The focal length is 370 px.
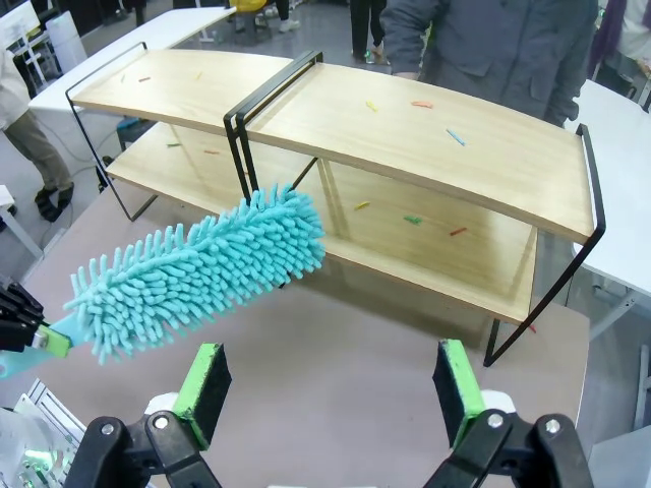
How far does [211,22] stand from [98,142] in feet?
4.110

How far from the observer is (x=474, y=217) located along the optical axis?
550 millimetres

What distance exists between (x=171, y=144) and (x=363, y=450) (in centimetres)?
67.2

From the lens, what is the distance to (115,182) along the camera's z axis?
2.880 feet

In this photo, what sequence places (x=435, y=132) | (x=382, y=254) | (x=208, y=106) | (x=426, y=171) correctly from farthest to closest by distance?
1. (x=382, y=254)
2. (x=208, y=106)
3. (x=435, y=132)
4. (x=426, y=171)

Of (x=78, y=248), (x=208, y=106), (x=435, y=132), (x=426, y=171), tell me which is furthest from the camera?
(x=78, y=248)

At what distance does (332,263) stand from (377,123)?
34.6cm

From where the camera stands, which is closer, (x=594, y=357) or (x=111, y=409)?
(x=111, y=409)

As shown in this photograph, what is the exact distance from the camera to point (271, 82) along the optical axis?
43.6 cm

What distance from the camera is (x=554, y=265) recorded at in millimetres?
1403

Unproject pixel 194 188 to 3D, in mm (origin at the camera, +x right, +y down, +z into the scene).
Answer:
(-230, -110, 611)

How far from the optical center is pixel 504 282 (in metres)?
0.475

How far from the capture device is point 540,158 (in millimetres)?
367

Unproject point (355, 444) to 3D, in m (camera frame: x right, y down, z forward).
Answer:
(0.044, 0.292, 0.503)

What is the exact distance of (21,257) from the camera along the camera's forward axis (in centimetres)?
173.5

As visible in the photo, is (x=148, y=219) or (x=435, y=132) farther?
(x=148, y=219)

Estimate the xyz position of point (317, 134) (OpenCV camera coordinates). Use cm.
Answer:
(-0.9, -12.7, 38.8)

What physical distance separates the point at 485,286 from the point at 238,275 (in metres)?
0.327

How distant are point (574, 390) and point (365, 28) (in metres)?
3.254

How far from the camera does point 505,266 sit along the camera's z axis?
491 millimetres

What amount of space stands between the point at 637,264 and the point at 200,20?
6.915ft

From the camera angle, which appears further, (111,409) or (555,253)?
(555,253)

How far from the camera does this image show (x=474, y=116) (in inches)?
16.21
